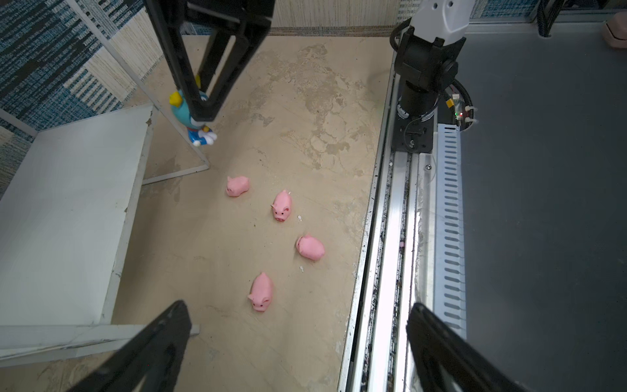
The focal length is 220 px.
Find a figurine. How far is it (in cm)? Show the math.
Location: (310, 247)
Edge pixels: (297, 241), (324, 254)
Span in pixels = √((324 - 297)² + (254 - 241)²) = 30 px
Real span ≈ 4.5 cm
Depth = focal length · real span / span in pixels = 220 · 4.5 / 30 = 33.0 cm
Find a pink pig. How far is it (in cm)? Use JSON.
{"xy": [260, 296], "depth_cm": 31.6}
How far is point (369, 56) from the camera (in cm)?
55.4
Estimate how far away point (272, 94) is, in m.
0.548
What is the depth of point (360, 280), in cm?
33.0
